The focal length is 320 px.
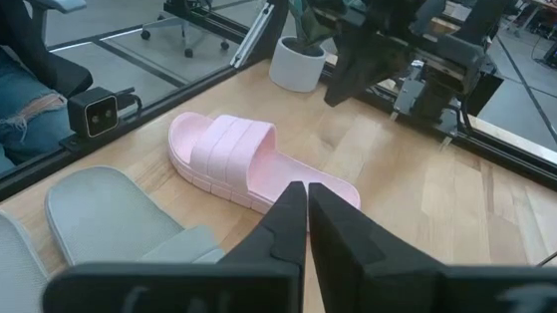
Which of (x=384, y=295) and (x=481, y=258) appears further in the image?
(x=481, y=258)

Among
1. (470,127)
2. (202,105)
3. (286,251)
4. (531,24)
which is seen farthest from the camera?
(531,24)

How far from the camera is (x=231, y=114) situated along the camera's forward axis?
1.656ft

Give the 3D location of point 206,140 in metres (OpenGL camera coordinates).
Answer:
(-0.082, 0.019, -0.366)

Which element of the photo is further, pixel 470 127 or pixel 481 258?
pixel 470 127

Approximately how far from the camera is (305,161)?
462mm

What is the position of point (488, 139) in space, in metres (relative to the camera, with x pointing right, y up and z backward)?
(0.419, 0.035, -0.650)

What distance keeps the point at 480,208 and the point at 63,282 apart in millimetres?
566

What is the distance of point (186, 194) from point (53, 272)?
140 millimetres

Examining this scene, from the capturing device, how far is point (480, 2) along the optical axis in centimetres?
50.9

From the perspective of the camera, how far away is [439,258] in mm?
390

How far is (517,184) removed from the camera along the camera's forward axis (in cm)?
57.7

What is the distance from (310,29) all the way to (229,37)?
0.250m

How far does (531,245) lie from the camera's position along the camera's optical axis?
1.498ft

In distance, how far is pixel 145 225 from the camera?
0.942 feet

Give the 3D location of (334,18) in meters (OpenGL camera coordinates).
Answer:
(0.058, 0.144, -0.333)

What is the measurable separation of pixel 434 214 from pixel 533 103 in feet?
13.319

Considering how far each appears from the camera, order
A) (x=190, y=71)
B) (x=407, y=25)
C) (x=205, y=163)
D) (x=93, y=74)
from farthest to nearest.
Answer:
1. (x=190, y=71)
2. (x=93, y=74)
3. (x=205, y=163)
4. (x=407, y=25)

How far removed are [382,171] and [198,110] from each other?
0.965 ft

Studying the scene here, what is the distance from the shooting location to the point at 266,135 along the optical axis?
0.378 m

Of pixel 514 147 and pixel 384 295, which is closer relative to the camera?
pixel 384 295

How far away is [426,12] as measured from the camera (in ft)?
0.935

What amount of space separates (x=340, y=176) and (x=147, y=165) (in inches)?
10.05
